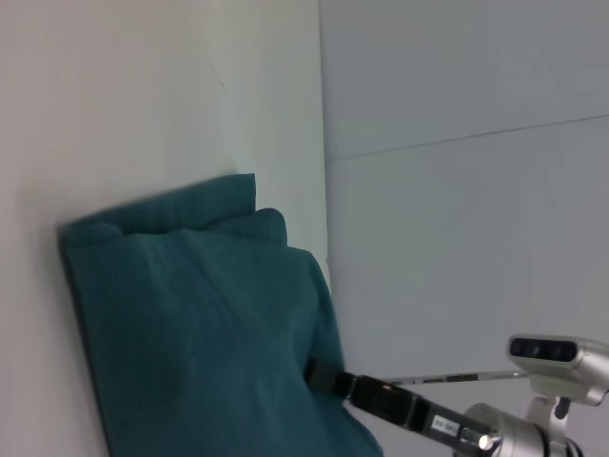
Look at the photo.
If I'm looking through this camera, how far away is the spot at pixel (254, 105)?
585 mm
If I'm looking through this camera, how far away is the spot at pixel (166, 201)?
353 mm
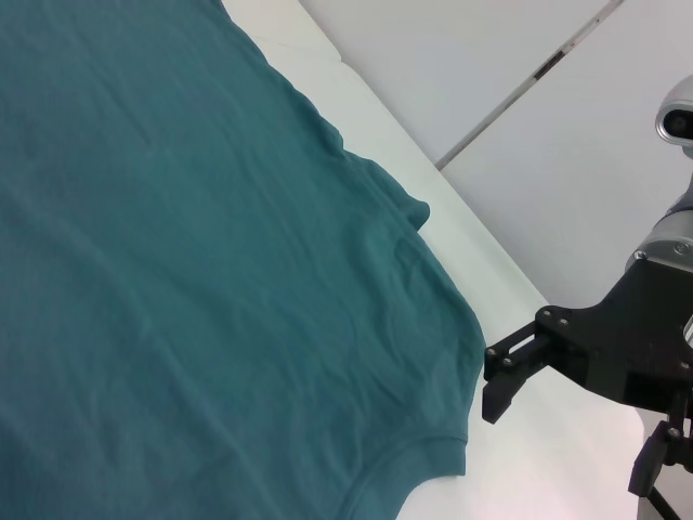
If I'm looking through this camera, how far away is the spot at pixel (461, 367)?
514 mm
If I'm looking through this camera, how far away is the spot at pixel (488, 450)?
468 mm
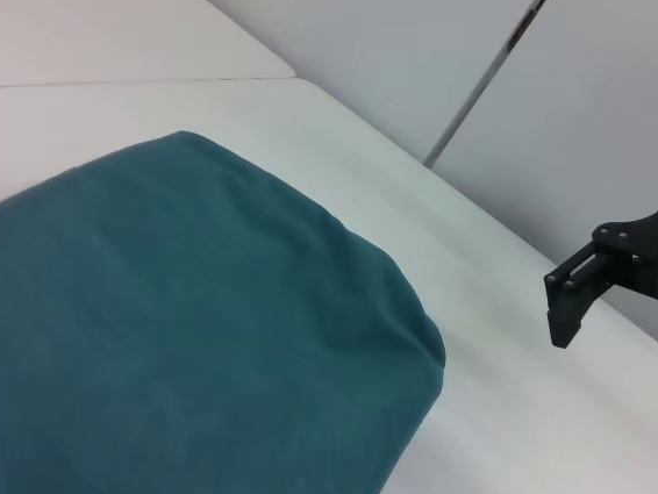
If I'm looking through this camera, how far away is the spot at pixel (481, 0)?
772 mm
If I'm looking through this camera, how far away is the spot at pixel (12, 236)?
358 mm
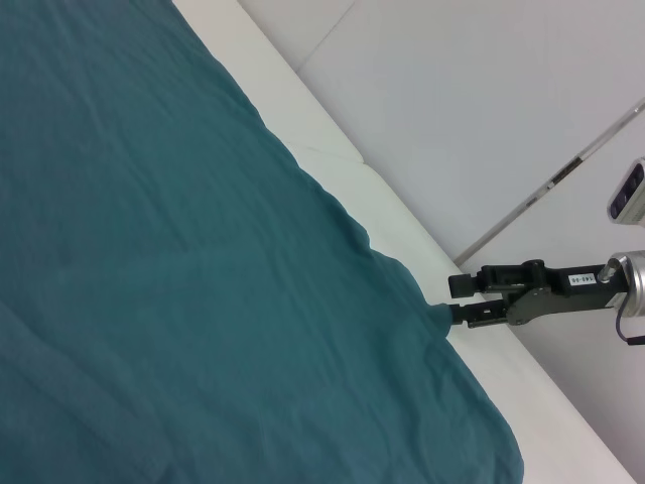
If I'm looking through this camera, how far away is the spot at pixel (212, 316)?
345 mm
If I'm looking through this camera, how far away is the spot at pixel (338, 400)?
378 mm
